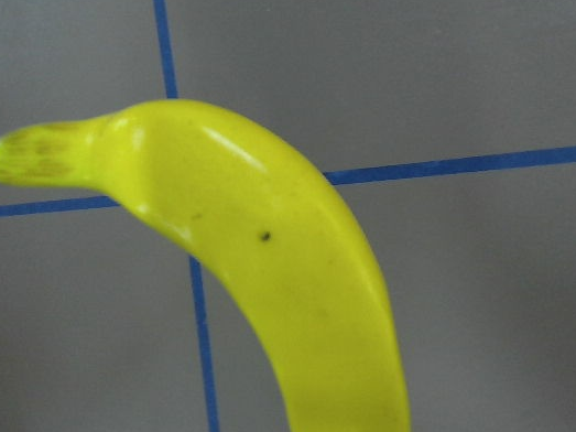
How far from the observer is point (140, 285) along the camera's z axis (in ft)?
1.409

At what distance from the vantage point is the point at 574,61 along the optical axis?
0.303 metres

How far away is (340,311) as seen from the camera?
0.393 ft

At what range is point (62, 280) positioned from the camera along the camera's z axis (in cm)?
45.8

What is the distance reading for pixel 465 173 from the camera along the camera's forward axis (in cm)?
33.2

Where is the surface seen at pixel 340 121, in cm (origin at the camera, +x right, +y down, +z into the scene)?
(3.7, -6.6, 35.7)

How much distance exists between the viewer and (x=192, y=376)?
421mm

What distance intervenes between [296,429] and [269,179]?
65mm

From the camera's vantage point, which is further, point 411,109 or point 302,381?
point 411,109

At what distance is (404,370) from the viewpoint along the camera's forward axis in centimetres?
35.8

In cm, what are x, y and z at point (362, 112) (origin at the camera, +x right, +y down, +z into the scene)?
(5.2, -7.2, 35.1)

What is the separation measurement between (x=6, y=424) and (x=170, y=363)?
20.3cm

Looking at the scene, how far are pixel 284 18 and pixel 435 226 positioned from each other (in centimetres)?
18.2

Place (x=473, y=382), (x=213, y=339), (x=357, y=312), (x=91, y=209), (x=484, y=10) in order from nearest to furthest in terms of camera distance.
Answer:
1. (x=357, y=312)
2. (x=484, y=10)
3. (x=473, y=382)
4. (x=213, y=339)
5. (x=91, y=209)

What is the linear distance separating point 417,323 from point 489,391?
0.065m

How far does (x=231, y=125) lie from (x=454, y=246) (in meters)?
0.249

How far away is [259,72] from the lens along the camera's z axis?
37.4 centimetres

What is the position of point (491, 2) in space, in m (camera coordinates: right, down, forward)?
(0.129, -0.135, 0.316)

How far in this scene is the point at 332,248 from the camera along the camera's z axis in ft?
0.395

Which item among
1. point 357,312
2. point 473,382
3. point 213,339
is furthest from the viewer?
point 213,339

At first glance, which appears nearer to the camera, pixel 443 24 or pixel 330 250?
pixel 330 250

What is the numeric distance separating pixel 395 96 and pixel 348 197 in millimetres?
77

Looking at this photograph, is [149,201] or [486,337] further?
[486,337]
